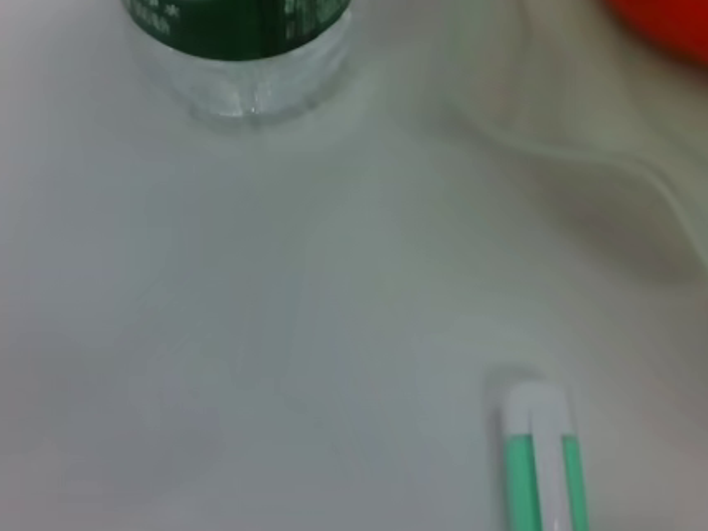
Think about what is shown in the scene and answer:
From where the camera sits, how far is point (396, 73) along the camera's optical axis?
26.8 cm

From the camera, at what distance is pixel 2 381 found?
22.4 centimetres

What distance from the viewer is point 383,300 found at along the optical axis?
0.237 m

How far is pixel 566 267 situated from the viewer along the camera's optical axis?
0.243 meters

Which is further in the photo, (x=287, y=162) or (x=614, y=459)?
(x=287, y=162)

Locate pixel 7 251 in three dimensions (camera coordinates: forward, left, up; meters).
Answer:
(0.239, 0.083, 0.003)

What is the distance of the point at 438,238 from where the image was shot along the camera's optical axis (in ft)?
0.804

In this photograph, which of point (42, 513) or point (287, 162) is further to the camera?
point (287, 162)

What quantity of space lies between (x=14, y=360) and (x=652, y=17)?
0.176 meters

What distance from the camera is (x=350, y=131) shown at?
25.8 cm

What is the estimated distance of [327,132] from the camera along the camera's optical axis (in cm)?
25.8

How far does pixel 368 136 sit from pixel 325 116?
0.042 feet

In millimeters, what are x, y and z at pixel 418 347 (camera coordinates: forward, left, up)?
(232, -15, -19)

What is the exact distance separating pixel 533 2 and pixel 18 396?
0.547 feet

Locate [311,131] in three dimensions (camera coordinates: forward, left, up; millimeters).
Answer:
(258, 11, 35)

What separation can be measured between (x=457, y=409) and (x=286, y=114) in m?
0.090

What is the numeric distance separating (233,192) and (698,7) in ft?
0.400

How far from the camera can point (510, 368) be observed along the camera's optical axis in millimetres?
230

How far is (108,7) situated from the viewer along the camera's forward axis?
10.78 inches

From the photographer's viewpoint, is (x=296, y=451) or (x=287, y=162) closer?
(x=296, y=451)

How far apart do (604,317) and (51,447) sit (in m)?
0.129
